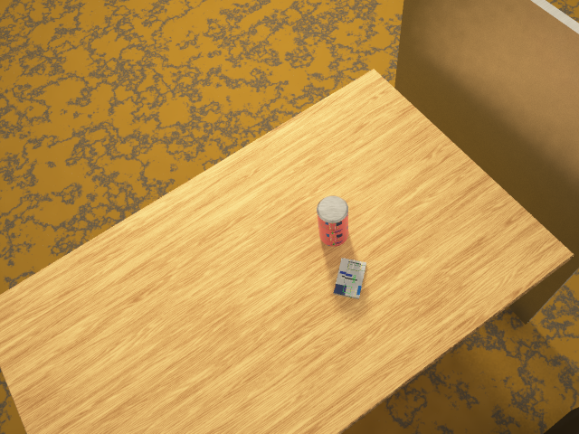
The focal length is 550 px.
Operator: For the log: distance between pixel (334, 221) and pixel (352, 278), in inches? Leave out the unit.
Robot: 5.8
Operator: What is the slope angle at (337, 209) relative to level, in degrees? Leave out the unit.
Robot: 0
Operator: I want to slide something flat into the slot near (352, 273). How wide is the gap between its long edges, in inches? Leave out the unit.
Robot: 1.1
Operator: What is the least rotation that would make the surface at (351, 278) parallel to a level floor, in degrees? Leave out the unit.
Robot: 0
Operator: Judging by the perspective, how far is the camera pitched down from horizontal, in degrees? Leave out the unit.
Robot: 61
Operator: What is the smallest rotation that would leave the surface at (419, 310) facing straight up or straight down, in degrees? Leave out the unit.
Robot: 0
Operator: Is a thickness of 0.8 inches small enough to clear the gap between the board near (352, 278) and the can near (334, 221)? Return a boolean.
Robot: true
